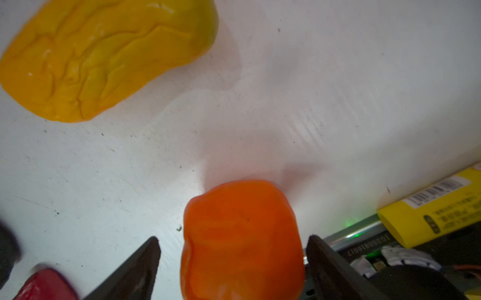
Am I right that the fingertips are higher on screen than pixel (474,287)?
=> yes
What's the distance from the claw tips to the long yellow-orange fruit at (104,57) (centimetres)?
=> 10.9 centimetres
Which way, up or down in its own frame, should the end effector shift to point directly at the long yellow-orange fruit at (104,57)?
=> up
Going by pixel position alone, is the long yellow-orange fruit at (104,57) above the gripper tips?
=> yes
